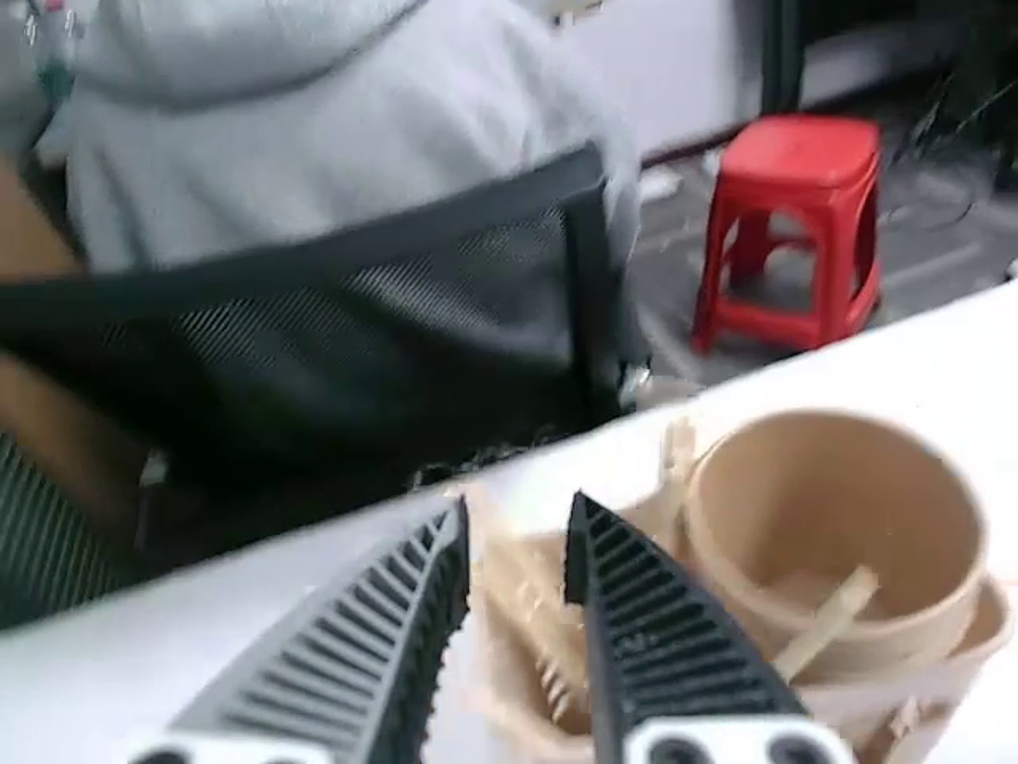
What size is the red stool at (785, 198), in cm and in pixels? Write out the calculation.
Actual size ≈ 49.6 cm
Edges: (785, 116), (785, 344)
Size in pixels = 344 − 116 = 228 px
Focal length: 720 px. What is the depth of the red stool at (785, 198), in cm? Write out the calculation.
Distance = focal length × actual size ÷ size in pixels = 720 × 49.6 ÷ 228 = 156.6 cm
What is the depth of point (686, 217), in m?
2.056
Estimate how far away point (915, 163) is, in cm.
200.7
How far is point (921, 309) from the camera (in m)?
1.611
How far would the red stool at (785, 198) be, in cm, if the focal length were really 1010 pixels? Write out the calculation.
Distance = focal length × actual size ÷ size in pixels = 1010 × 49.6 ÷ 228 = 219.7 cm
